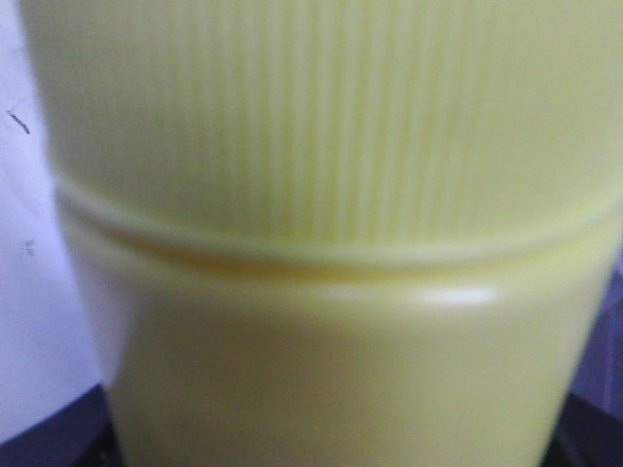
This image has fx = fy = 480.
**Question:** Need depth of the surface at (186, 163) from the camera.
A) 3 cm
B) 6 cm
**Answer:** B)

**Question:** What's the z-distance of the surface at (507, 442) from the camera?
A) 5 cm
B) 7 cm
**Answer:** B)

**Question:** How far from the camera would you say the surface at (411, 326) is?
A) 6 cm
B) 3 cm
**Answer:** A)

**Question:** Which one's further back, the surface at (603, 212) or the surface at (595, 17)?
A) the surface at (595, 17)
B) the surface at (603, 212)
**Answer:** B)

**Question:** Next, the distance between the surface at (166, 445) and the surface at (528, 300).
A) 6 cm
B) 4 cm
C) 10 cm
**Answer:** A)

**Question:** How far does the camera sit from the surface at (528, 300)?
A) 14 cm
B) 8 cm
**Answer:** B)

